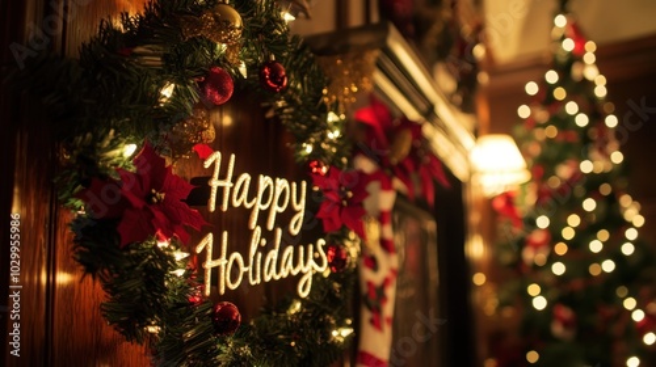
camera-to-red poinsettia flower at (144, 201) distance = 5 ft.
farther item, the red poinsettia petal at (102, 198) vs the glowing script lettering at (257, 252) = The glowing script lettering.
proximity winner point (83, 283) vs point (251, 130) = Point (83, 283).
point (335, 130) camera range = 6 ft.
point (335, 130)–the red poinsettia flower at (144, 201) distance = 2 ft.
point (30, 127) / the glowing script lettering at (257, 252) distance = 2 ft.
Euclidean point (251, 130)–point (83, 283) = 2 ft.
